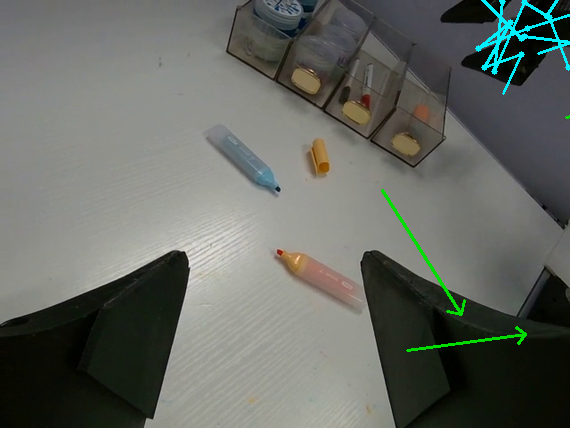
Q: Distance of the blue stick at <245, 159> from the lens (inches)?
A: 14.8
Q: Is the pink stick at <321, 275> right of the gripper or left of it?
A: right
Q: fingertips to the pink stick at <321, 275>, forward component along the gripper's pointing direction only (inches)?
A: 3.6
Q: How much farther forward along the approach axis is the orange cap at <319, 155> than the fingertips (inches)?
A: 9.5
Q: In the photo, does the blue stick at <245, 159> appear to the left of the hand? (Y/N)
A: Y
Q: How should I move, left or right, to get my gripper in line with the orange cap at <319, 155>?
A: right
